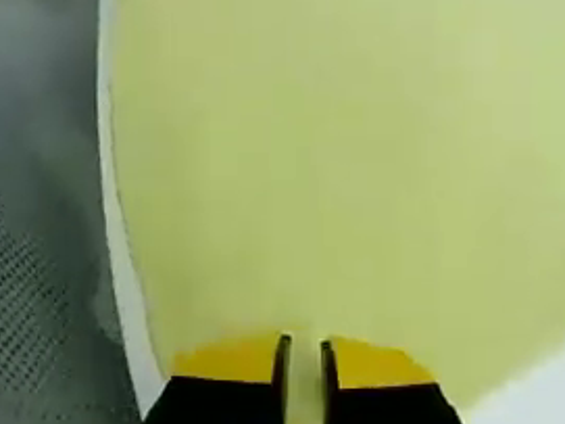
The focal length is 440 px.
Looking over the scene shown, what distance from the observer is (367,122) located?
19.0 centimetres

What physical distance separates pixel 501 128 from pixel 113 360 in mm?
192

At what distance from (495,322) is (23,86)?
23.0 cm

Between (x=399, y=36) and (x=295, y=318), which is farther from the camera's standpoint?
(x=399, y=36)

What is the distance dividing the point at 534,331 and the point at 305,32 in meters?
0.184

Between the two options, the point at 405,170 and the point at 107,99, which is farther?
the point at 107,99

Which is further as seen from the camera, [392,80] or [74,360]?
[392,80]

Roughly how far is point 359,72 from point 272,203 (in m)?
0.082

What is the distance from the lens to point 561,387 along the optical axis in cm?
12.6

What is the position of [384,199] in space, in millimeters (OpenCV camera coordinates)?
(40, -4, 171)

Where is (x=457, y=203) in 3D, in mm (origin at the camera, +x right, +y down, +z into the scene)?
(69, -2, 166)

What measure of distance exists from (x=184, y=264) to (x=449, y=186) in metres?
0.109

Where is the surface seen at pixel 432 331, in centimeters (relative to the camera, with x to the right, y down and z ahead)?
(5.1, 4.3, 14.4)

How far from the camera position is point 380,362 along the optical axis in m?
0.099

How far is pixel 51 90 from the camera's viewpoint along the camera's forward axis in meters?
0.202

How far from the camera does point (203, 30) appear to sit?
0.773 feet

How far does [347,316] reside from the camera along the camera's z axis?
0.151 metres

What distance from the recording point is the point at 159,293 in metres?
0.164

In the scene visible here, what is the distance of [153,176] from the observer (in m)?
0.191

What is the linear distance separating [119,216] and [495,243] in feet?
0.505

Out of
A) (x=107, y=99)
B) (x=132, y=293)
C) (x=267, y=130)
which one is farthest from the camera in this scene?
(x=107, y=99)

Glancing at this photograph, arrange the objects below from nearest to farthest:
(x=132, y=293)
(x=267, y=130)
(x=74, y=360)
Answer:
(x=74, y=360), (x=132, y=293), (x=267, y=130)

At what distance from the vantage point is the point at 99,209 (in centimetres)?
19.5
